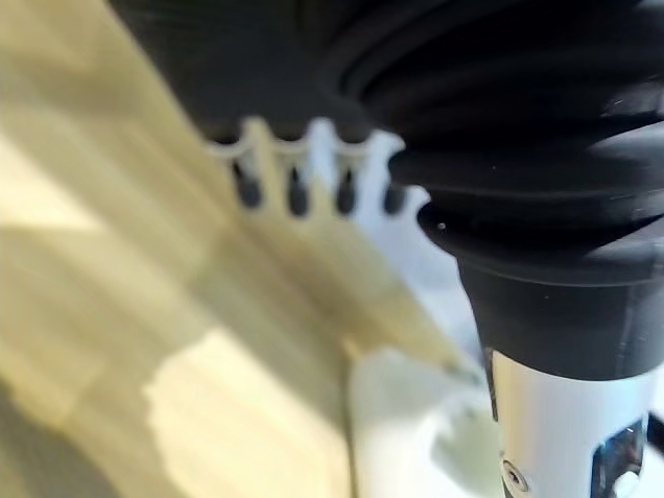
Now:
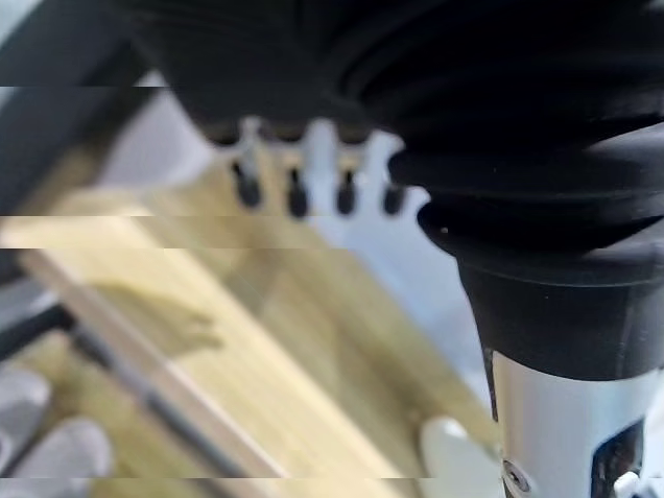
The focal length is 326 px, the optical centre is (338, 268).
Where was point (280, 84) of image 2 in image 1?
on the gripper
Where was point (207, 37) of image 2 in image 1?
on the gripper
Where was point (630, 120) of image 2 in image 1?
on the gripper
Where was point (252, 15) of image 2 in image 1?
on the gripper
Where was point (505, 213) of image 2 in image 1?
on the gripper
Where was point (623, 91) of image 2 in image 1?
on the gripper
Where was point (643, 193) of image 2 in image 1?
on the gripper
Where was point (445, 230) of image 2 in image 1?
on the gripper
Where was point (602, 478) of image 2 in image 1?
on the gripper
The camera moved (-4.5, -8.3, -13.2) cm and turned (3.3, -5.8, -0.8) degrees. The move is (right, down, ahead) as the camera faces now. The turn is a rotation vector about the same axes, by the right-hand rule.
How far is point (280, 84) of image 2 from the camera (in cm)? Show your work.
In image 1: it moves with the camera, so can't triangulate
Depth ≈ 8.2 cm
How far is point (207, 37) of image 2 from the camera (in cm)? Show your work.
In image 1: it moves with the camera, so can't triangulate
Depth ≈ 7.0 cm
